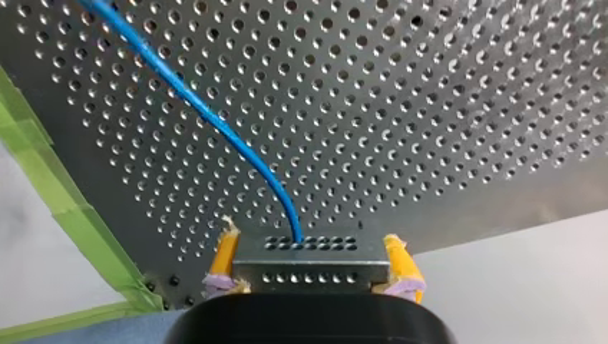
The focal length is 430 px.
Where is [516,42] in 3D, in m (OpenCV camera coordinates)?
(0.151, -0.102, 0.311)

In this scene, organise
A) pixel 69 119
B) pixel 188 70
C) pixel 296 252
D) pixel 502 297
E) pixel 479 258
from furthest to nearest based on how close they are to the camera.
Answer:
pixel 502 297 > pixel 479 258 > pixel 69 119 > pixel 188 70 > pixel 296 252

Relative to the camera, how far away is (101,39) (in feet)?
1.047

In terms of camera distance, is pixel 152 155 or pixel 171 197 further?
pixel 171 197

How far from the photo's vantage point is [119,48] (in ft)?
1.055

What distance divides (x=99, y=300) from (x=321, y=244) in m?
0.451

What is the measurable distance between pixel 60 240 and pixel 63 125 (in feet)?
0.440

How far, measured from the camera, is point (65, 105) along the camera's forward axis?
0.349 metres

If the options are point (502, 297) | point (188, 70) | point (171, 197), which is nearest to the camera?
point (188, 70)

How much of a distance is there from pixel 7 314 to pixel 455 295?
1.676ft

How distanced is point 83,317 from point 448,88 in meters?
0.468

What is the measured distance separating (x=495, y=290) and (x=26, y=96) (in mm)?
470

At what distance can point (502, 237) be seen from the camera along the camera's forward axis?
41.1 cm

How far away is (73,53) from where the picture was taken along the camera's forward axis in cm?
32.5

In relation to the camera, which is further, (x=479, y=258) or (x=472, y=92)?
(x=479, y=258)

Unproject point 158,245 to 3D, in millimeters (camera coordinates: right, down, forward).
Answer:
(-146, 61, 430)

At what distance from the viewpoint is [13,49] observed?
1.065 ft

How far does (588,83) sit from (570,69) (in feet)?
0.068

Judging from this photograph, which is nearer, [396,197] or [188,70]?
[188,70]

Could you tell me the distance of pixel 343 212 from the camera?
0.400m

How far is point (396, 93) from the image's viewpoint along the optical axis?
0.335 m

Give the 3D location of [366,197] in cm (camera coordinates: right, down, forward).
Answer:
(5.5, 1.2, 39.0)

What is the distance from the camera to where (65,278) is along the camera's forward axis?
46.4cm
